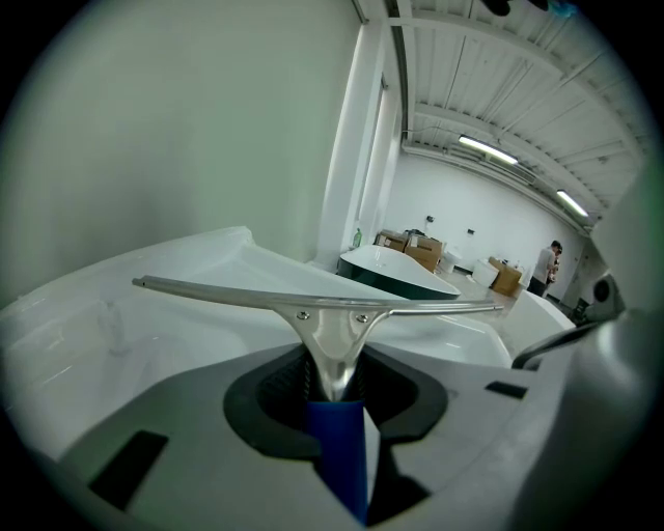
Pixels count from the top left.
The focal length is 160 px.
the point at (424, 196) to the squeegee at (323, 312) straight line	4423 mm
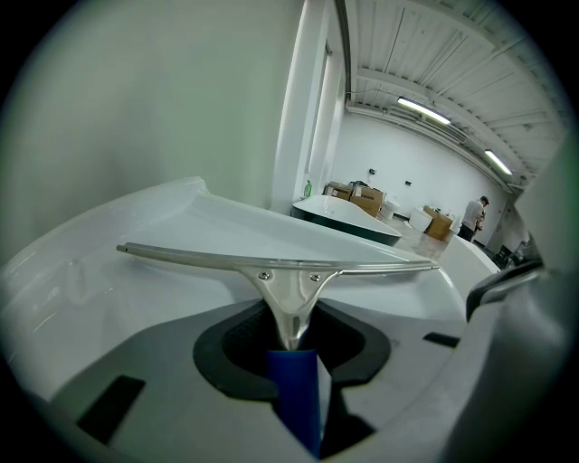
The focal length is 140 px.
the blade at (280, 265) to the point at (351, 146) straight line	4344 mm
